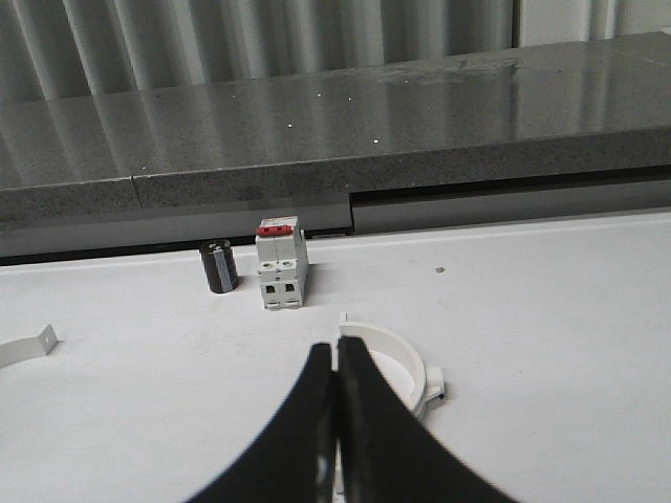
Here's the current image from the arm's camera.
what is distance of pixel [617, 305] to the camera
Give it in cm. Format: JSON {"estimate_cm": 42.2}
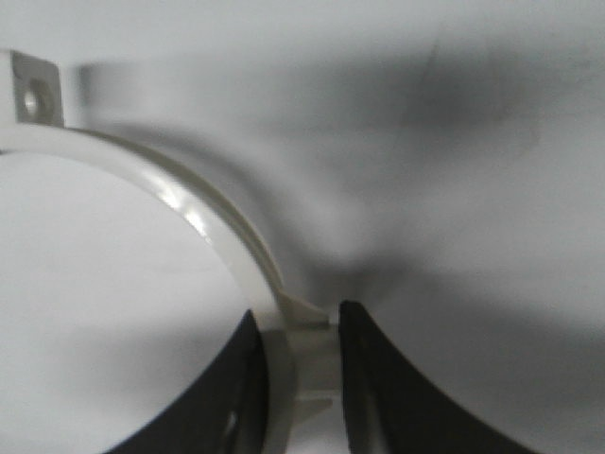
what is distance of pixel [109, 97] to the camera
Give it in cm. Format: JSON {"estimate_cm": 12.8}
